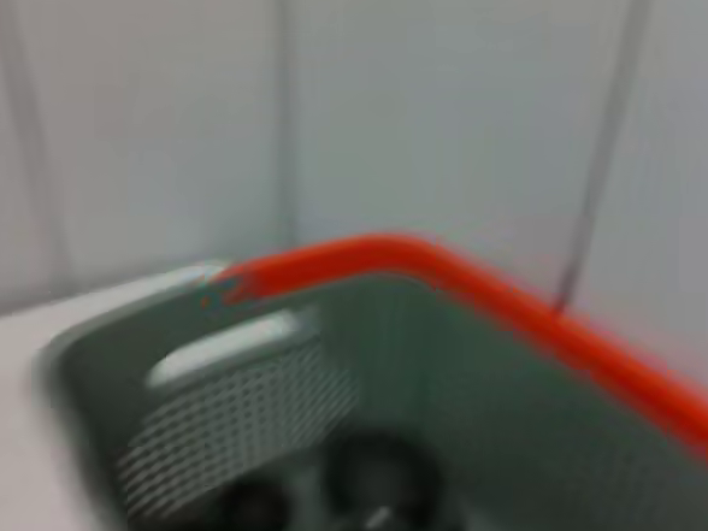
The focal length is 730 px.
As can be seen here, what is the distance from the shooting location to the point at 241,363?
45.7 centimetres

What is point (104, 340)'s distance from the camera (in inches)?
14.71

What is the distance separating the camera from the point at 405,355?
1.632ft

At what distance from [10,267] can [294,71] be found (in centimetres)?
30.9

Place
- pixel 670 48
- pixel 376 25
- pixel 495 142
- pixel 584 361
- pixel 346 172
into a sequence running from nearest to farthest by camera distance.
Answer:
pixel 670 48 → pixel 584 361 → pixel 495 142 → pixel 376 25 → pixel 346 172

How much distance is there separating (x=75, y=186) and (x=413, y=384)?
0.359 metres

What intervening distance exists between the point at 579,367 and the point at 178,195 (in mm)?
451

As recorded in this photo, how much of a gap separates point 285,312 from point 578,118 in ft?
0.669

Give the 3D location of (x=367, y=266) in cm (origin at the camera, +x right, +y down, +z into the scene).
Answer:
(0.9, 0.1, 47.3)

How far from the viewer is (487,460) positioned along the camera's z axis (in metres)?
0.473

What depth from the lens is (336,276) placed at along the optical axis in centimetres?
46.5

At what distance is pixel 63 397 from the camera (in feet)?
1.193

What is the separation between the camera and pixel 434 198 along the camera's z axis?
0.529m

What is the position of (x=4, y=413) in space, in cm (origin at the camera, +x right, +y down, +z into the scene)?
(-27.2, 11.6, 57.7)

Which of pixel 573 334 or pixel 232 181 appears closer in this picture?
pixel 573 334

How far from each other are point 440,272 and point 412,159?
0.409 ft

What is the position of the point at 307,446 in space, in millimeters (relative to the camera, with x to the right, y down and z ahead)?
(-33, 130, 523)

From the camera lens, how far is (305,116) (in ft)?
2.198

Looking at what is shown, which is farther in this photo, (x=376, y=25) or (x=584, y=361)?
(x=376, y=25)

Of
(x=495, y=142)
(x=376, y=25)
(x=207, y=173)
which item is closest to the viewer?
(x=495, y=142)

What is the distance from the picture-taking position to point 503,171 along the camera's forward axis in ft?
1.496

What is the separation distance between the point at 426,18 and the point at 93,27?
0.280m

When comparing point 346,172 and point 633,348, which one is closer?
point 633,348
